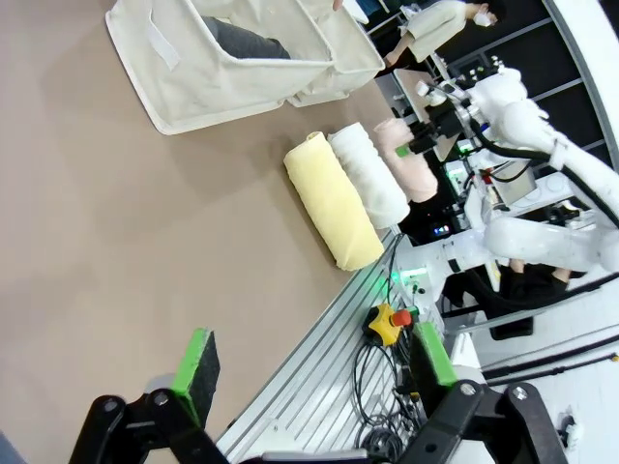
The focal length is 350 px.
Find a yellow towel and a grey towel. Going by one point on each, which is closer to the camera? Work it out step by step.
Yellow towel: pixel (330, 197), depth ~ 51.8 cm
Grey towel: pixel (239, 43), depth ~ 43.3 cm
Comparison: 43.3 < 51.8
Answer: grey towel
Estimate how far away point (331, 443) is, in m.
0.618
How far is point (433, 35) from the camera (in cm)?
186.7
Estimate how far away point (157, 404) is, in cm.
8.7
